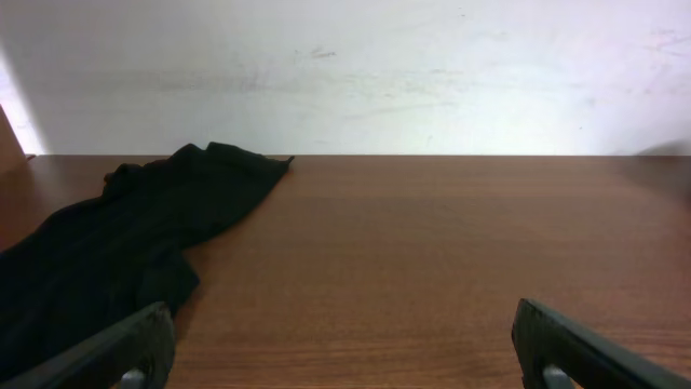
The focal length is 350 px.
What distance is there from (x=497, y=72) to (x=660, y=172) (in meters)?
0.321

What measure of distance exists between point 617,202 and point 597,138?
0.601 ft

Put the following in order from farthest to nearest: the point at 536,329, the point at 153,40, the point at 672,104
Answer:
the point at 672,104 → the point at 153,40 → the point at 536,329

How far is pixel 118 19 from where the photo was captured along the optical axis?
0.522 metres

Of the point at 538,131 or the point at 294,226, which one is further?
the point at 538,131

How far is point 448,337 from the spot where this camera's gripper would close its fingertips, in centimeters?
23.2

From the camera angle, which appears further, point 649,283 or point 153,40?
point 153,40

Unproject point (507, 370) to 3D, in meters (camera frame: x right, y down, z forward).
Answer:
(0.124, 0.135, 0.268)

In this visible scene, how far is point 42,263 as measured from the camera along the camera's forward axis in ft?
1.106

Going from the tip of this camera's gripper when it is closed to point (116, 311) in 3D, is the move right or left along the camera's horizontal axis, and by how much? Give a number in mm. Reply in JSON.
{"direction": "left", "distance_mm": 189}

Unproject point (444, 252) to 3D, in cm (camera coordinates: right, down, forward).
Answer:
(10.9, 6.4, 39.0)

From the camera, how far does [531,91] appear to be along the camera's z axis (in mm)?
576

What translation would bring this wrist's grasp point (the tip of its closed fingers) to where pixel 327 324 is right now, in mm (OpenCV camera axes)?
(-15, 79, 208)

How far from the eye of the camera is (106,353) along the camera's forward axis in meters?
0.069

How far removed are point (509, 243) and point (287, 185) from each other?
0.306 m

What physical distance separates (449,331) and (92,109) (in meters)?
0.649

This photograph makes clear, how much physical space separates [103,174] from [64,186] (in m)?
0.053

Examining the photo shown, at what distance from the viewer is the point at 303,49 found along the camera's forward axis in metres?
0.543

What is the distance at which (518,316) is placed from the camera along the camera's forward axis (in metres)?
0.094

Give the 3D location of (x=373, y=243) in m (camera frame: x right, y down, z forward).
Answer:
(0.030, 0.056, 0.402)

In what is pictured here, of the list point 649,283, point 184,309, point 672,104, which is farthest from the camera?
point 672,104

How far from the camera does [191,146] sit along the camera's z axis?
59.2cm

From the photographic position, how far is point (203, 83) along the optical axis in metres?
0.568

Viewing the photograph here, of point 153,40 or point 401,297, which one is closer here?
point 401,297

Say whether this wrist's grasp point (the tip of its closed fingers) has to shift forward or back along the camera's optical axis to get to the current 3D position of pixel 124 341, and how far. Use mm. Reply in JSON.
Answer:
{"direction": "back", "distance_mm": 21}

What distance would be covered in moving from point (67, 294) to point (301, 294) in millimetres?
199

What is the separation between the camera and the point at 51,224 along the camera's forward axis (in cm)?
40.7
